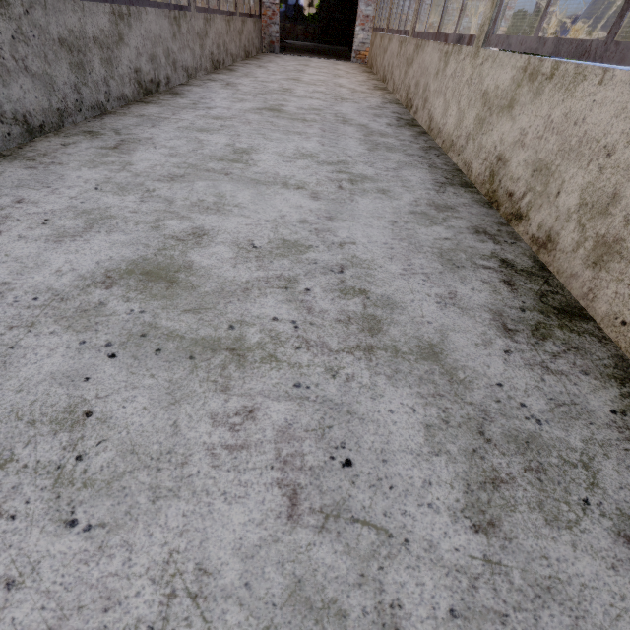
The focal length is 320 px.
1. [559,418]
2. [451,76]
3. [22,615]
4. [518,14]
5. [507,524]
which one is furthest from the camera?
[518,14]

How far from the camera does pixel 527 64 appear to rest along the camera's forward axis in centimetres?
199

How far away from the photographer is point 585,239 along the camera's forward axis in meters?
1.44

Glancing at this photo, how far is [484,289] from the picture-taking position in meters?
1.45

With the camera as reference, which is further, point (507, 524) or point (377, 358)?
point (377, 358)

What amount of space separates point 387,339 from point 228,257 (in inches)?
32.1

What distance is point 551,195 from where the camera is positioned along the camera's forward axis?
1.68m

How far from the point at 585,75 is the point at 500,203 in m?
0.73

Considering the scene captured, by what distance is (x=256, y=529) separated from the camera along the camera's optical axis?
70cm

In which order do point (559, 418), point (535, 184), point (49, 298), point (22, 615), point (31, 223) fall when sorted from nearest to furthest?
1. point (22, 615)
2. point (559, 418)
3. point (49, 298)
4. point (31, 223)
5. point (535, 184)

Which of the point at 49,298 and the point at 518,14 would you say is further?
the point at 518,14

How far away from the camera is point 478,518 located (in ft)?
2.47

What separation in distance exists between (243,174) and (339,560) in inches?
88.9

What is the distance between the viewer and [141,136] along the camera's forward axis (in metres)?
2.68

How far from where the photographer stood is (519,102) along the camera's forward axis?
2.03m

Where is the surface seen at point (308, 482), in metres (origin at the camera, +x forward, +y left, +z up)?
(0.78, 0.02, -0.41)

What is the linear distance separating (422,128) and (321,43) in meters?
19.2

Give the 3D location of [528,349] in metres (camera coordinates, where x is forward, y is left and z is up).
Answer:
(1.19, -0.80, -0.13)

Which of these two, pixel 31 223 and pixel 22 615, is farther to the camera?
pixel 31 223

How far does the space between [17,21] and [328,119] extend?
109 inches

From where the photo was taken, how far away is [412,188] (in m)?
2.33

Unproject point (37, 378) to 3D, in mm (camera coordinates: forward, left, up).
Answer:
(922, 811, -186)

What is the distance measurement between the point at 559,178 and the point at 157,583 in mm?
2243
